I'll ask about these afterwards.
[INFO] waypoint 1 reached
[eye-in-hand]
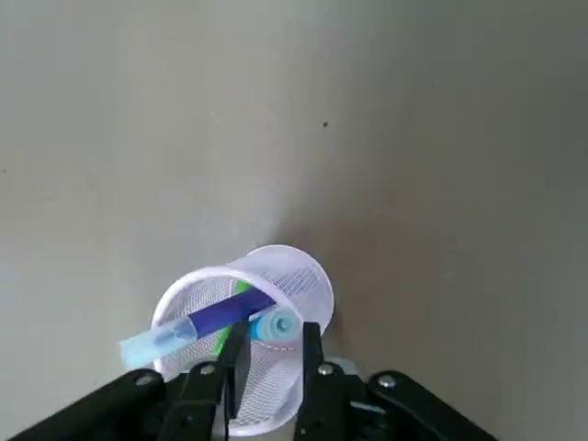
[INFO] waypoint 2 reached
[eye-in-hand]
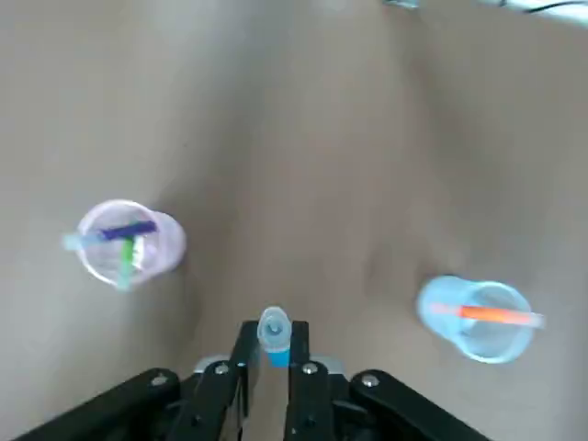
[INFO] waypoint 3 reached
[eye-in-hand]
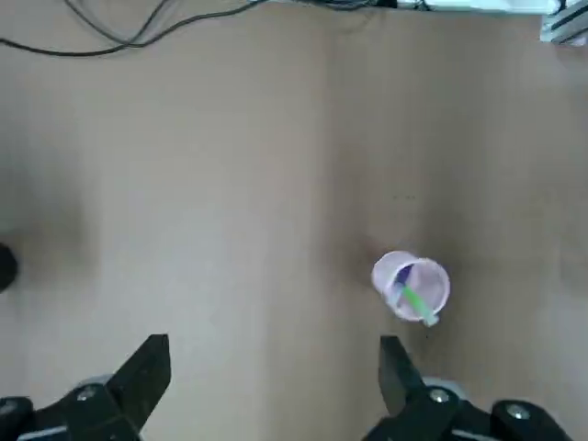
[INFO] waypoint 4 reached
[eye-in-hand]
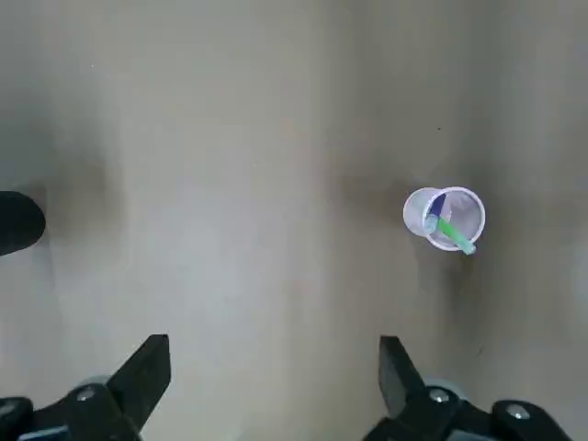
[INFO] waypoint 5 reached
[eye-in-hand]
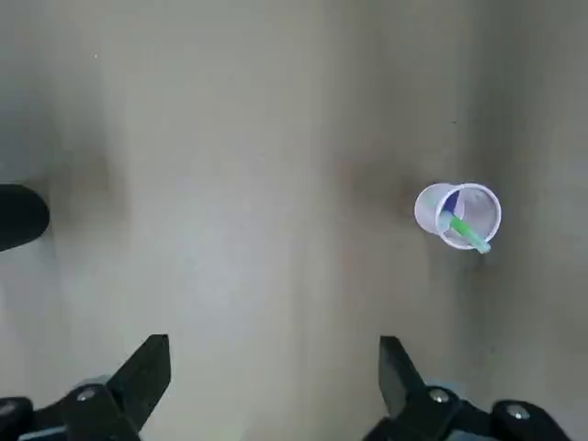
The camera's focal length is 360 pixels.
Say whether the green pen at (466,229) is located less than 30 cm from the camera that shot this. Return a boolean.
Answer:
false
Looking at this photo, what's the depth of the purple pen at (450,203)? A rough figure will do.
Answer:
53 cm
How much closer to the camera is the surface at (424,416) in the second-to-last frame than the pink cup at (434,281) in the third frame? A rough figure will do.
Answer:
45 cm
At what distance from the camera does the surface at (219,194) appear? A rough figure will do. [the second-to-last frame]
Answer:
58 cm
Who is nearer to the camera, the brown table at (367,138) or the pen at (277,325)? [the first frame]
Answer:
the pen
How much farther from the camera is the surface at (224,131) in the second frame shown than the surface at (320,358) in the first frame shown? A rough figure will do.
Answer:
37 cm
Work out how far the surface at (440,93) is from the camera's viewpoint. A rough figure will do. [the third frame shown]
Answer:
59 cm
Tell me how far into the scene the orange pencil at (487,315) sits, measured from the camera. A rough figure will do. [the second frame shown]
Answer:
41 cm
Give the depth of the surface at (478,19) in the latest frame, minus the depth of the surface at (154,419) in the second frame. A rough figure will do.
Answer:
43 cm
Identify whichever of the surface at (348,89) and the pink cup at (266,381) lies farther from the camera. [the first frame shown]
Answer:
the surface at (348,89)
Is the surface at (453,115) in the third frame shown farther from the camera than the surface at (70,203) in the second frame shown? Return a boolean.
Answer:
true
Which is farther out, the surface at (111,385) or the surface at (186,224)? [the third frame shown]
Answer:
the surface at (186,224)
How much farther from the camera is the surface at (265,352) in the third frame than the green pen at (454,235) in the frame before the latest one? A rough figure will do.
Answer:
11 cm
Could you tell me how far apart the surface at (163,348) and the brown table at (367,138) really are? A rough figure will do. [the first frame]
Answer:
18 cm
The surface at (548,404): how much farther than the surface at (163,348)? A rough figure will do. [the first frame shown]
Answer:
6 cm
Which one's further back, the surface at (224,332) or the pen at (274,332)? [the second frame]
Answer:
the surface at (224,332)
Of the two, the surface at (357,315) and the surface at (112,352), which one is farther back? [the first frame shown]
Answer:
the surface at (112,352)
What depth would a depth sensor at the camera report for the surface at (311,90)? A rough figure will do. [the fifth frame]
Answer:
54 cm
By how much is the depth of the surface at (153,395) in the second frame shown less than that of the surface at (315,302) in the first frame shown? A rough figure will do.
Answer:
13 cm
